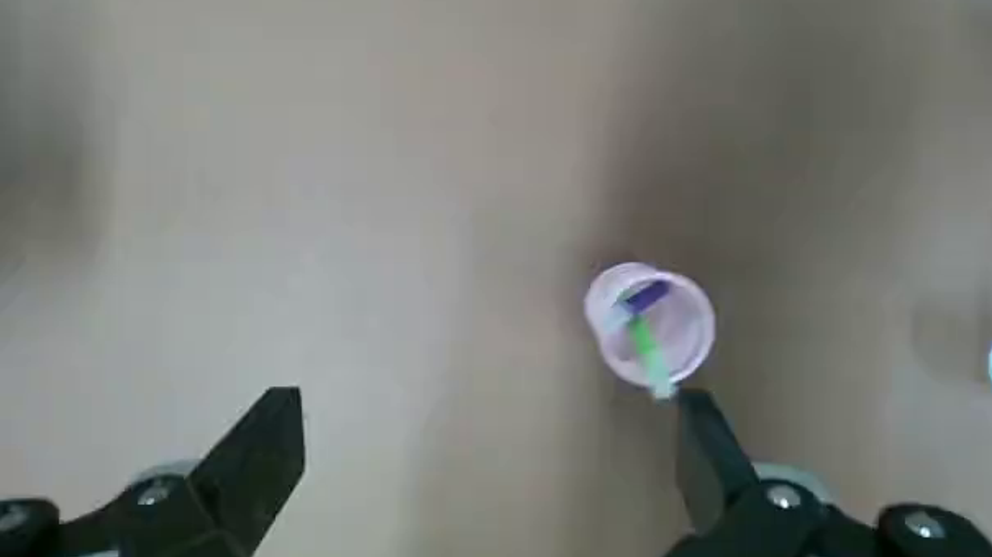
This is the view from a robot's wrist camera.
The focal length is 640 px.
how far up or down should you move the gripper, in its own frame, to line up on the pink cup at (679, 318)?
down: 10.7 cm

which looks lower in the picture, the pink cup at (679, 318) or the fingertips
the fingertips

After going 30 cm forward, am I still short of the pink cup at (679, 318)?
yes

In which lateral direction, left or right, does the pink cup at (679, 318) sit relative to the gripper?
right

